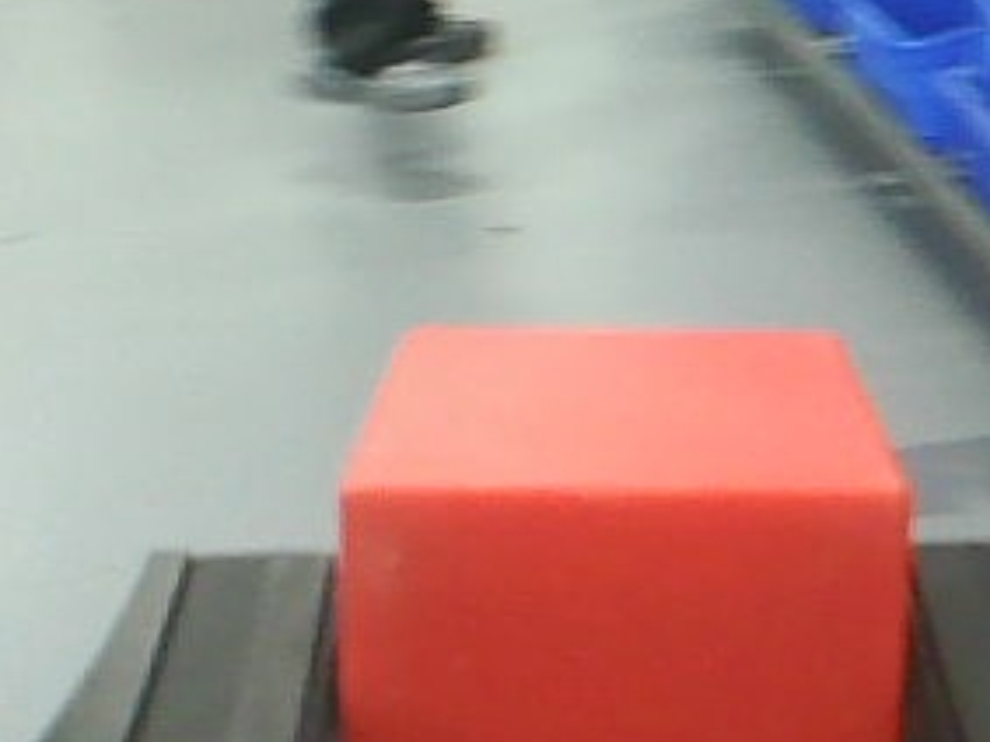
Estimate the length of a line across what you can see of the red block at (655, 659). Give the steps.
True size: about 3.5 cm
Edge pixels: (341, 659), (904, 659)
Size in the image = 904 - 341 = 563 px
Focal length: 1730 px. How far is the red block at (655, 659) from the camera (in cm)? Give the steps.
Distance from the camera = focal length * true size / size in the image = 1730 * 3.5 / 563 = 10.8 cm
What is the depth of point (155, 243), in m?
2.481
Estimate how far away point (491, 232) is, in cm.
246.0
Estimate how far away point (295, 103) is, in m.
2.939
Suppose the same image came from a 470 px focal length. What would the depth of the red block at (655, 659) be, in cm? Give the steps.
Distance from the camera = focal length * true size / size in the image = 470 * 3.5 / 563 = 2.9 cm
